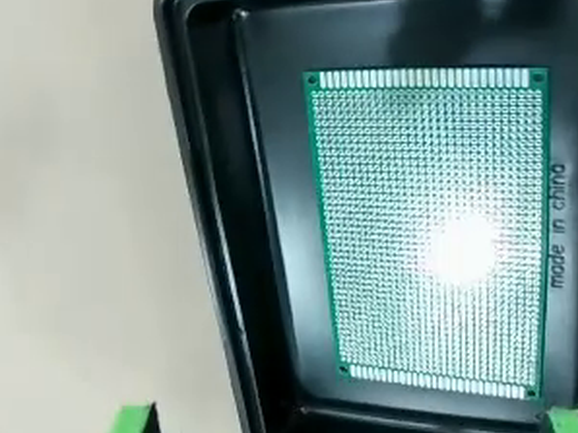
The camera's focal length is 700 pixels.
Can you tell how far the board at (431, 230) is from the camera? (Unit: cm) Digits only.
23.0
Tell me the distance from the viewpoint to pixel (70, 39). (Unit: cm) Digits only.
26.6
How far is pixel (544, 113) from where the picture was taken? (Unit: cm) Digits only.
19.7
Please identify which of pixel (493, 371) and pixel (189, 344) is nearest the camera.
pixel (493, 371)
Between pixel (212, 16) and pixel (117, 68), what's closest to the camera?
pixel (212, 16)
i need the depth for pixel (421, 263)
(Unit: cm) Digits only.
23.6
